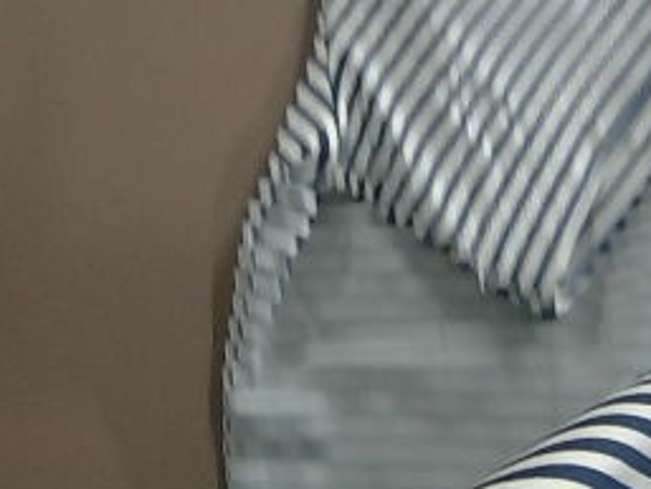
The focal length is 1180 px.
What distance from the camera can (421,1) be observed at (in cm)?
32.4

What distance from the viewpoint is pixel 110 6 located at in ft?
1.07

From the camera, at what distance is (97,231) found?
1.042 ft

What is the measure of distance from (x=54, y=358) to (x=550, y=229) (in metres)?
0.14

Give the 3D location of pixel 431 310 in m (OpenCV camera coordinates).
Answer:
(0.028, 0.017, 0.317)

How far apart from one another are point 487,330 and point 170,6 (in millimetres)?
125

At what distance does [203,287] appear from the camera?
0.32m

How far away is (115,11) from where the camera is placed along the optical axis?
32.7cm

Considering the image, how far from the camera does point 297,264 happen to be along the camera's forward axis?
317 mm

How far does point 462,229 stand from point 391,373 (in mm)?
42

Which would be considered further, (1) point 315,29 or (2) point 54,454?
(1) point 315,29

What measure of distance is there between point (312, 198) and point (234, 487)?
0.08 metres

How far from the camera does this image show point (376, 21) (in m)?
0.32

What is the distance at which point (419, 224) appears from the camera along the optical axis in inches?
12.39

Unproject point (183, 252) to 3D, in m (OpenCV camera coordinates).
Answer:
(-0.038, 0.002, 0.318)

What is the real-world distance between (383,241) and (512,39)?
2.65 inches

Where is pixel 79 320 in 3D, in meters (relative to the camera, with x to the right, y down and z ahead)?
(-0.065, 0.020, 0.314)

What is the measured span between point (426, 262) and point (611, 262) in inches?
1.97

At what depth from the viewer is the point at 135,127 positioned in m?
0.32
